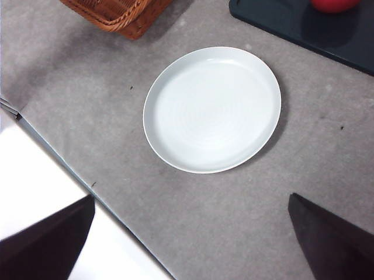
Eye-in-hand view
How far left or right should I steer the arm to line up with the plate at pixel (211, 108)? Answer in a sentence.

It comes to 0.027 m right.

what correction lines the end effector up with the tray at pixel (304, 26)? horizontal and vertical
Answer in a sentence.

Slide 0.155 m right and 0.085 m up.

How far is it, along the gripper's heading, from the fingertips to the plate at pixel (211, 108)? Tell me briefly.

About 0.249 m.

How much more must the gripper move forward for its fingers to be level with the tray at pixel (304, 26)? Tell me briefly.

0.294 m from the fingertips.

